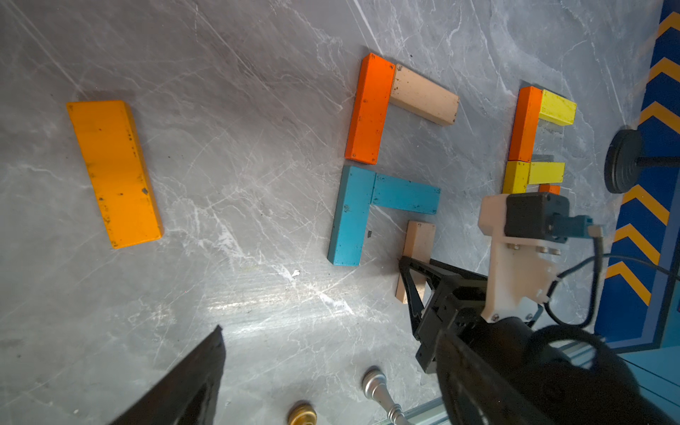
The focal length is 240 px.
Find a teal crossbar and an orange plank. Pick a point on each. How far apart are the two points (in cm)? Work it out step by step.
Teal crossbar: at (404, 197), depth ≈ 24.9 cm
Orange plank: at (369, 108), depth ≈ 21.9 cm
Difference in the image plane ≈ 8.6 cm
Depth difference = 24.9 − 21.9 = 3.0 cm
Distance = √(difference in the image plane² + depth difference²) = √(8.6² + 3.0²) = 9.1 cm
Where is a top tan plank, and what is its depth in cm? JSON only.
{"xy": [423, 97], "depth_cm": 24.1}
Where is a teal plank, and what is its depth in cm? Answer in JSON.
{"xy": [349, 217], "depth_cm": 22.6}
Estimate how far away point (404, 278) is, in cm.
26.5
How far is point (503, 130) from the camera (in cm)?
32.0
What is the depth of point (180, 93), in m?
0.172
